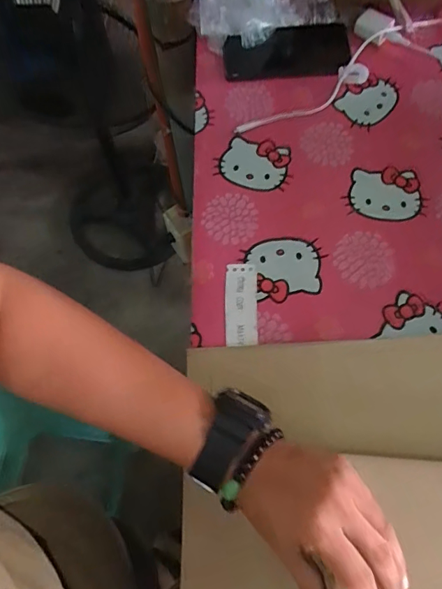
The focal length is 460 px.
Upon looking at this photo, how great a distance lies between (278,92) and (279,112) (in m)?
0.030

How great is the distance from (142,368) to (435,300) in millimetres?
301

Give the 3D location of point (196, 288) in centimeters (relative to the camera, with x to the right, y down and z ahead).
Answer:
(-2.5, -0.6, 48.1)

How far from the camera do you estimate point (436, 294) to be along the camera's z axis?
0.451 meters

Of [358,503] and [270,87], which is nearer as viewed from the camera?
[358,503]

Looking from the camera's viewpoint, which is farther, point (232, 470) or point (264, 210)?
point (264, 210)

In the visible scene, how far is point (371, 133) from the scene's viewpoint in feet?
1.817

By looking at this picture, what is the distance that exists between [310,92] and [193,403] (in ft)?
1.423

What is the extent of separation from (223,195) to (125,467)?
89.7cm

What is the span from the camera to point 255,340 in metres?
0.453

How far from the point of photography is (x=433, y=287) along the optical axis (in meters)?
0.453

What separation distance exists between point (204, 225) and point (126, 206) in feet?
3.343

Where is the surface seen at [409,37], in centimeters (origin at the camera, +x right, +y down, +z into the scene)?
(24.8, -33.8, 60.2)

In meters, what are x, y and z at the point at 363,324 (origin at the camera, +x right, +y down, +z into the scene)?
(0.140, 0.030, 0.447)

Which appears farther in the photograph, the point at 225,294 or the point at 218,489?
the point at 225,294

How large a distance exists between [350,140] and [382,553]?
446mm

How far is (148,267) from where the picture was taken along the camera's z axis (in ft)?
4.844

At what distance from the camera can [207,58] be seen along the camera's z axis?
0.630 m

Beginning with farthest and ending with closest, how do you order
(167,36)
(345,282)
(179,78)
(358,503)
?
(179,78) > (167,36) > (345,282) > (358,503)

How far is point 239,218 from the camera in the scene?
20.01 inches

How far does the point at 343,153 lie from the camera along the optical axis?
53.9 cm

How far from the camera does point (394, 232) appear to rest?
49.1 cm

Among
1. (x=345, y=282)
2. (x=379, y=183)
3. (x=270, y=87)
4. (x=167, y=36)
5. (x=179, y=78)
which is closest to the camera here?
(x=345, y=282)
